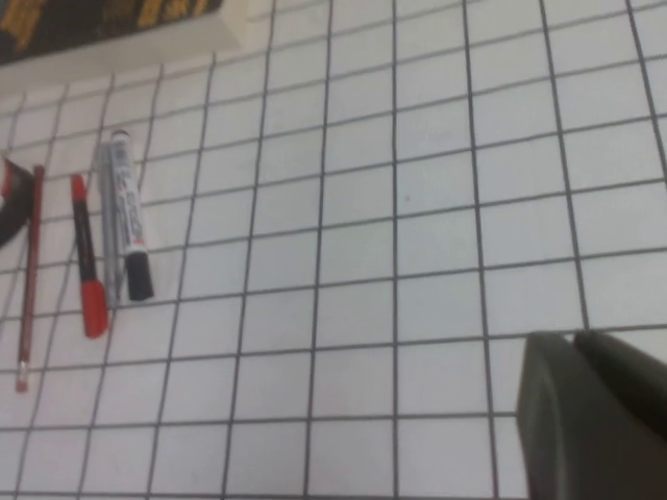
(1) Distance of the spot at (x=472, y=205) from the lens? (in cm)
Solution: 36.7cm.
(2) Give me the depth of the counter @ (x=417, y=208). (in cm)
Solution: 38.0cm.
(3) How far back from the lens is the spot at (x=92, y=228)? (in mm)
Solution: 476mm.
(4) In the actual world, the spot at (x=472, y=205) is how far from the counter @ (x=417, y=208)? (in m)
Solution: 0.033m.
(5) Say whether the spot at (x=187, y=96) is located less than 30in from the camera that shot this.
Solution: Yes.
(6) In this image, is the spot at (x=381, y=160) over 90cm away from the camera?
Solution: No.
